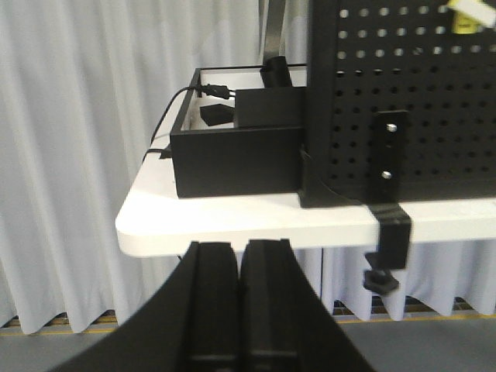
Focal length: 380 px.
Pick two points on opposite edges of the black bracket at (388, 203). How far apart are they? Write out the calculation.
Actual span ≈ 17.8 cm
Endpoints: (386, 294), (392, 112)
Span in pixels = √((392 - 386)² + (294 - 112)²) = 182 px
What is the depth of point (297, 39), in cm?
102.2
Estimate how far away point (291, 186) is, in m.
0.397
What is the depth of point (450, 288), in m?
1.263
